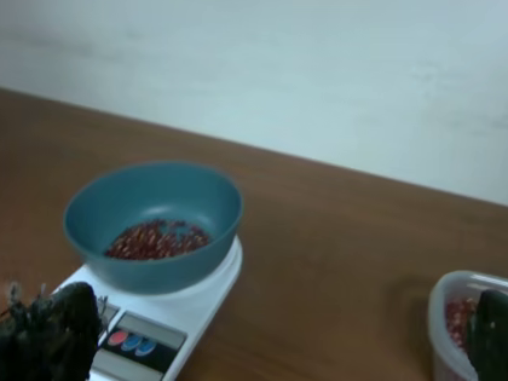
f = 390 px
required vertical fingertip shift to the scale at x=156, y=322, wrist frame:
Down 21.5 cm.
